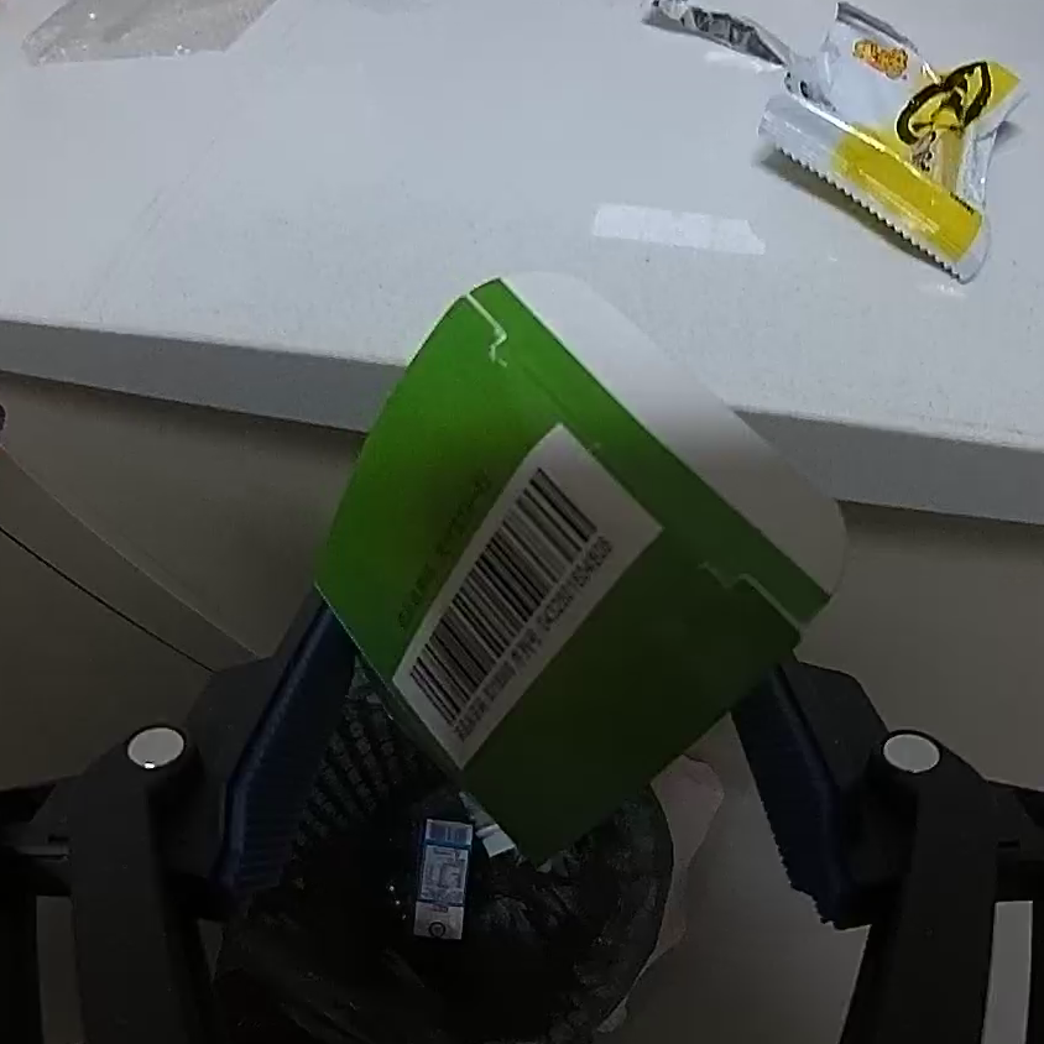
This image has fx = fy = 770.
Which half of the photo should I crop off to remove the silver wrapper, left or right?
Options: left | right
right
In photo terms, if a rope tied to the silver wrapper is pulled leftwards, does the silver wrapper move away from the centre or toward the centre?
Options: away from the centre | toward the centre
toward the centre
